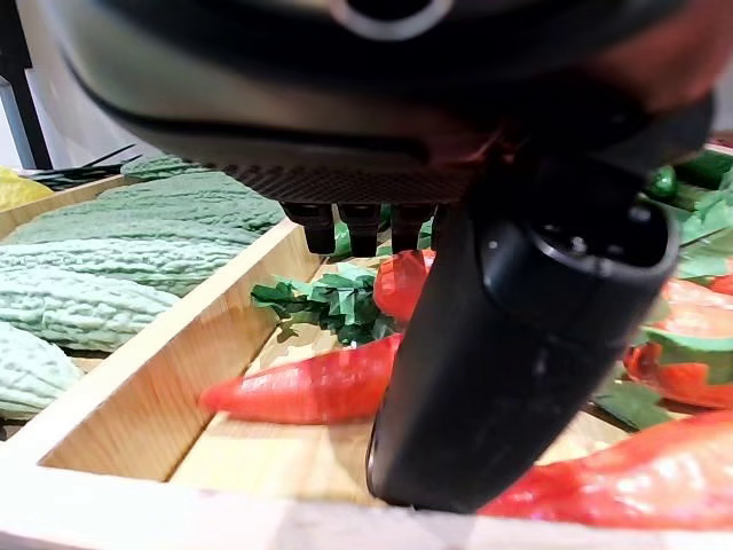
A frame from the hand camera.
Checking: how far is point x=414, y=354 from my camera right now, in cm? 6.7 centimetres
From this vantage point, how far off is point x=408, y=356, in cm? 7.1 centimetres
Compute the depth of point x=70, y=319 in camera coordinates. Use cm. 19.0 centimetres
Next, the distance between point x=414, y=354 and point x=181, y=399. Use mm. 112 millimetres
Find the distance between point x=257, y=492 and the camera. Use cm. 11.8 centimetres
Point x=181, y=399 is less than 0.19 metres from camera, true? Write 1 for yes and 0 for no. 1
